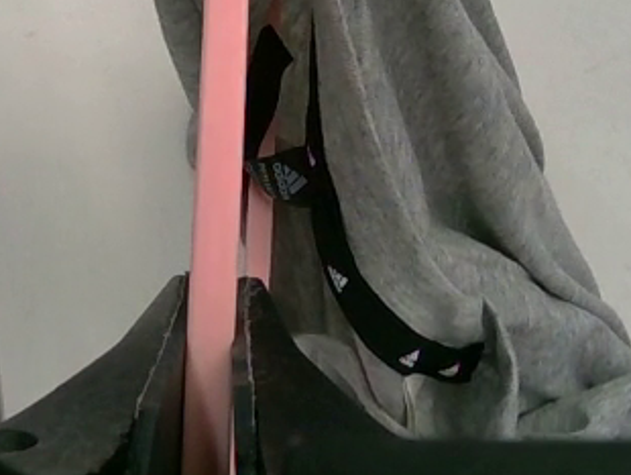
Query: what depth is the t-shirt at (414, 54) at
I need it in meters. Number only.
Result: 0.21
Query: The point at (298, 49): more than 0.09 meters from the lens or not? Return a boolean.
Result: True
Query: So how far away from us is the point at (605, 215) in this picture (meters)? Number only.
Result: 0.43
Query: Is it the point at (129, 102) or the point at (202, 121) that's closer to the camera?
Result: point at (202, 121)
Query: Is the point at (611, 282) nearer to the point the photo was taken from than the point at (222, 107)? Return a boolean.
Result: False
Query: If I'm looking through this camera, how far away is the point at (184, 235) (meters)? Number only.
Result: 0.41
Query: how far the point at (129, 102) from the t-shirt at (414, 54)
I need it in meters. Number only.
Result: 0.31
